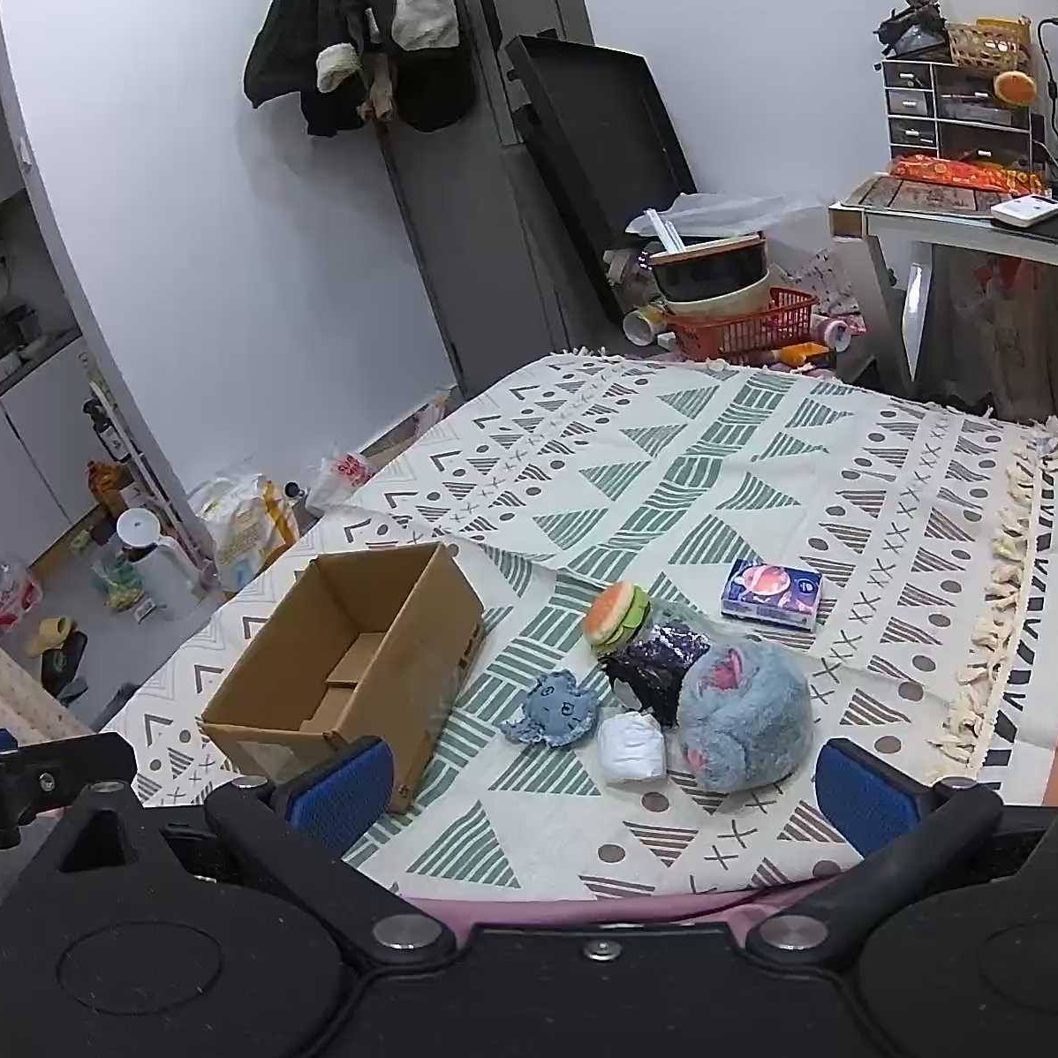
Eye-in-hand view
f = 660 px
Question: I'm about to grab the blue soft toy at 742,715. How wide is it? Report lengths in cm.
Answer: 8.1 cm

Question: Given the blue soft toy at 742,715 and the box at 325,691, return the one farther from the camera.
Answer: the box

